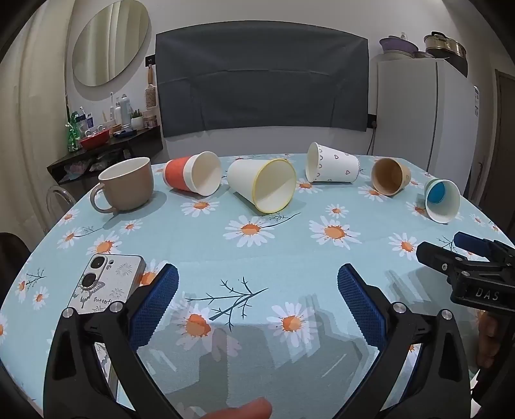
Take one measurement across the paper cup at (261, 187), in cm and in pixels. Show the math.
Real size ≈ 6.9 cm
Endpoints: (261, 159), (262, 212)
Apparent size = √((262 - 261)² + (212 - 159)²) = 53 px
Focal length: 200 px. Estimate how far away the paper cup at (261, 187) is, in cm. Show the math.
Distance from the camera = focal length · real size / apparent size = 200 · 6.9 / 53 = 26.0 cm
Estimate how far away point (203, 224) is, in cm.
25.1
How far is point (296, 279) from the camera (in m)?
0.17
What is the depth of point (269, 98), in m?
0.87
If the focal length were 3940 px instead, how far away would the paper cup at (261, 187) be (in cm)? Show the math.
Distance from the camera = focal length · real size / apparent size = 3940 · 6.9 / 53 = 512.9 cm
